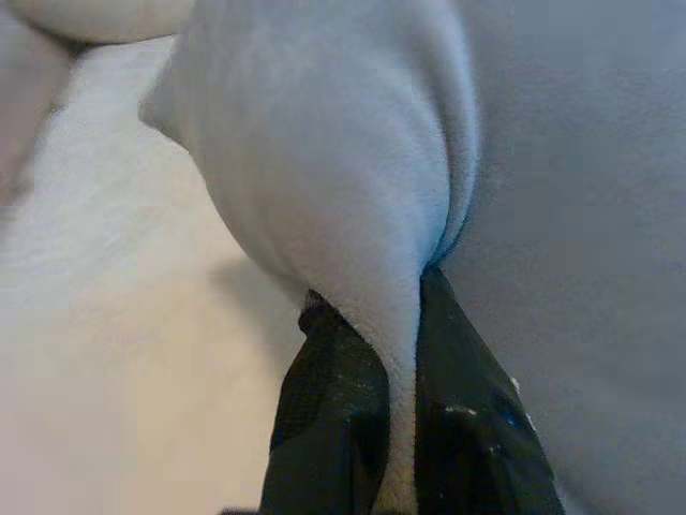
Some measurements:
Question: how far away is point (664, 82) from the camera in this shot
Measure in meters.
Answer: 0.087

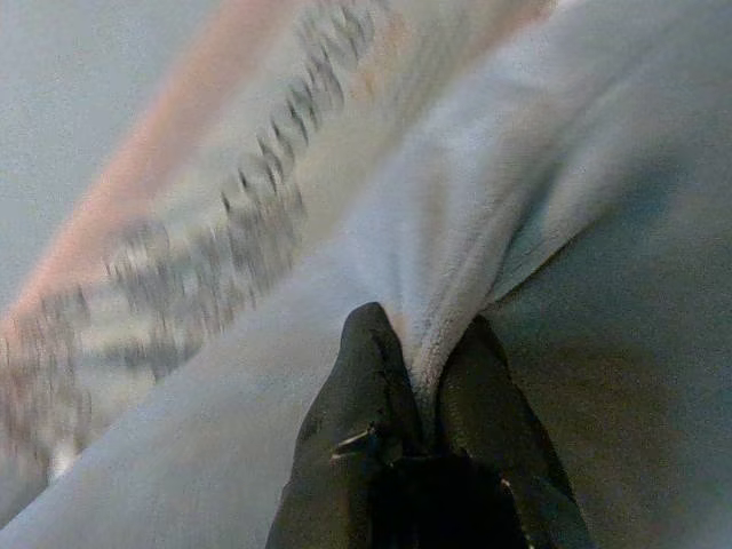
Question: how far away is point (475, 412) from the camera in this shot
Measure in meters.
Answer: 0.065

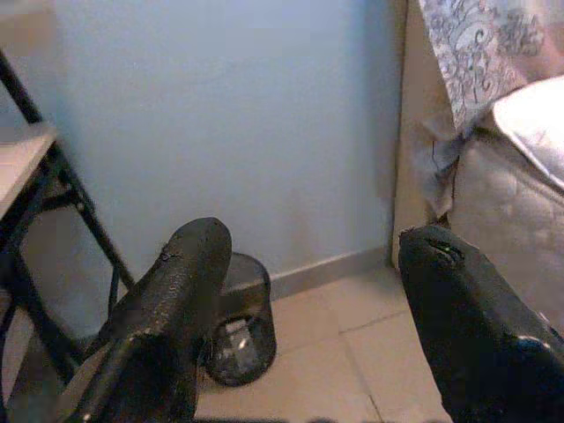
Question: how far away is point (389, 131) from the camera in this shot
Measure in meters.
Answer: 0.883

